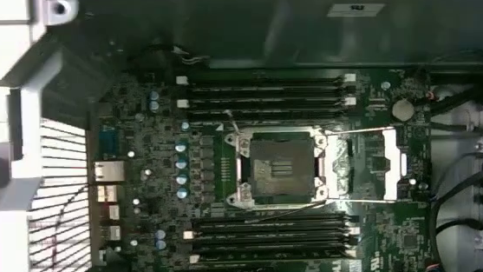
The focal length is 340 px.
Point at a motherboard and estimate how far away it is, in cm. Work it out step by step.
Location: (286, 175)
Edges: (98, 200), (428, 204)
Apparent size = sqrt((428 - 98)^2 + (204 - 200)^2) = 330 px
Actual size ≈ 29.9 cm
Distance from the camera = focal length * actual size / apparent size = 340 * 29.9 / 330 = 30.8 cm
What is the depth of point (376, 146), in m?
0.317
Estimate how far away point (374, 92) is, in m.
0.315
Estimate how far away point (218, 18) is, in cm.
19.6
